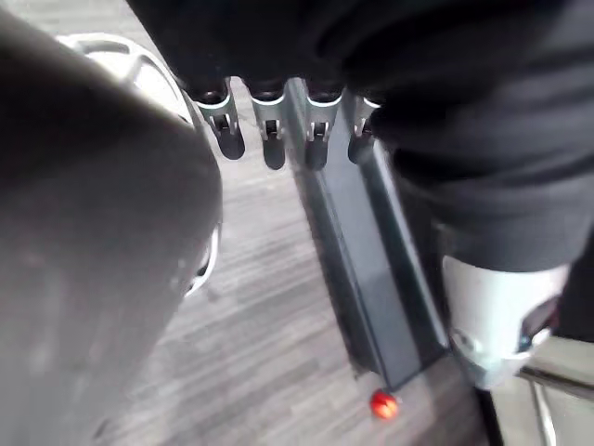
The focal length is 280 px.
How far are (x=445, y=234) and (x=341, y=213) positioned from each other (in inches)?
19.68

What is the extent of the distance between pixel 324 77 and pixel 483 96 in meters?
0.055

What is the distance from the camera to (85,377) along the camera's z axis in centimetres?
9.6

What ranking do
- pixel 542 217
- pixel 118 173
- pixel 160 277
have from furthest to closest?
pixel 160 277, pixel 118 173, pixel 542 217

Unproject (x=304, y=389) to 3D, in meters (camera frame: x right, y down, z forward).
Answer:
(-0.002, 0.362, 0.644)

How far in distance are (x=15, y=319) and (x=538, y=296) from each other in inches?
5.20

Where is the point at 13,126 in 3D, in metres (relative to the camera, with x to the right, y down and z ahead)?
(-0.081, -0.029, 0.077)

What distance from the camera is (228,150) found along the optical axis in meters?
0.160

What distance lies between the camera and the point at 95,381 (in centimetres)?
10.1

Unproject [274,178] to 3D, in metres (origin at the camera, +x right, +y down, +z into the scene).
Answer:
(-0.075, -0.125, 0.681)

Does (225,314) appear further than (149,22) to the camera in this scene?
Yes

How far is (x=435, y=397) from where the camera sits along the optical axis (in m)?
0.777

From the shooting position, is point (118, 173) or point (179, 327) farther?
point (179, 327)

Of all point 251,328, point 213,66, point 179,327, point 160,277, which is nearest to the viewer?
point 213,66

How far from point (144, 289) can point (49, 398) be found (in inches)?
1.91

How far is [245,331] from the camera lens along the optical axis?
614mm

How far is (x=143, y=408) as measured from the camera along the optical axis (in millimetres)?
526

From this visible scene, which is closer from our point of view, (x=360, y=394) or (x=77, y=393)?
(x=77, y=393)

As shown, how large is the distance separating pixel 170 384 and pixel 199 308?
0.146 metres

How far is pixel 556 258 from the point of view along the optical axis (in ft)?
0.217

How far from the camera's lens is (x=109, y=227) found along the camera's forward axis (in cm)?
10.3

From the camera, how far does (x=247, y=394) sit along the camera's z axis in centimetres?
59.7
